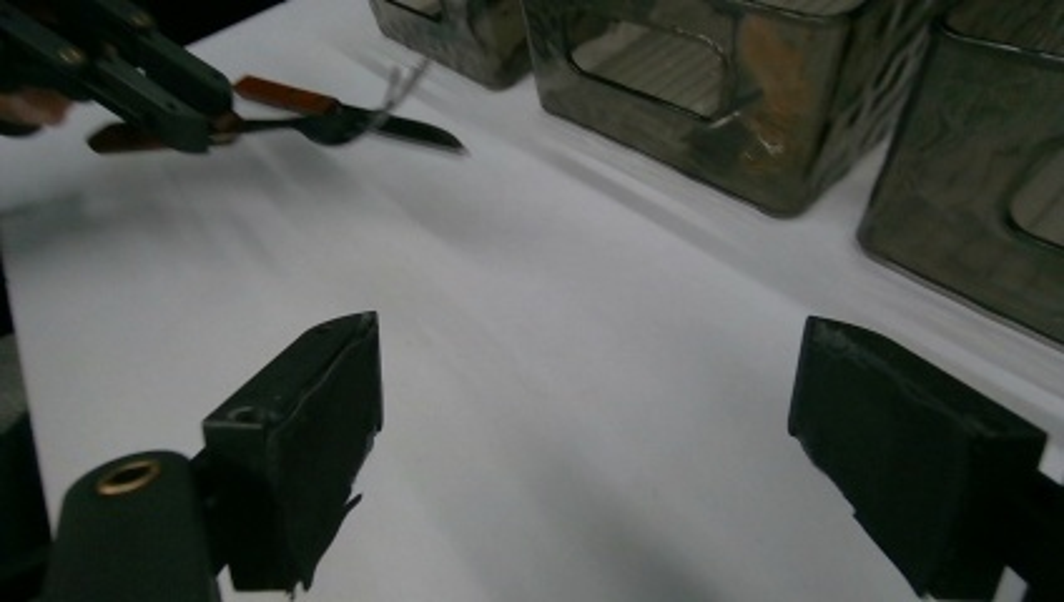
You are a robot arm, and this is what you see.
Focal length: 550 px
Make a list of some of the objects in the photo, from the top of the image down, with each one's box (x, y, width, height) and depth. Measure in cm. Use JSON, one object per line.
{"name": "gray plastic basket", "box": [524, 0, 427, 216], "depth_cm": 18.1}
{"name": "gray plastic basket", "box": [861, 0, 203, 344], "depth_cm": 15.0}

